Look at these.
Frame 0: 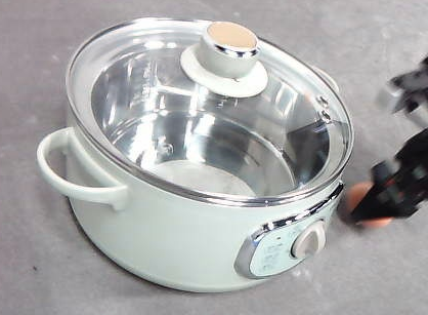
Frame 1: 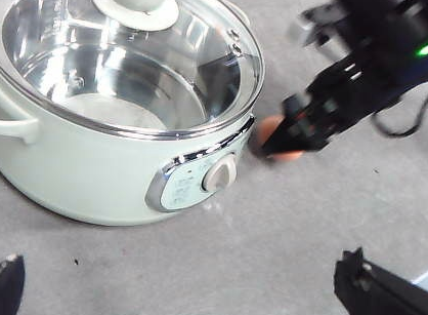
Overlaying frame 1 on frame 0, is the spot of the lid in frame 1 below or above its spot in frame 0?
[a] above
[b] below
[a] above
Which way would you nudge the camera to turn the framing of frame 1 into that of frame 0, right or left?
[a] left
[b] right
[a] left
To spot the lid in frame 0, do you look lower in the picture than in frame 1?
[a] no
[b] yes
[b] yes
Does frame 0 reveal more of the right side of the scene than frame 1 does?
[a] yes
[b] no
[b] no
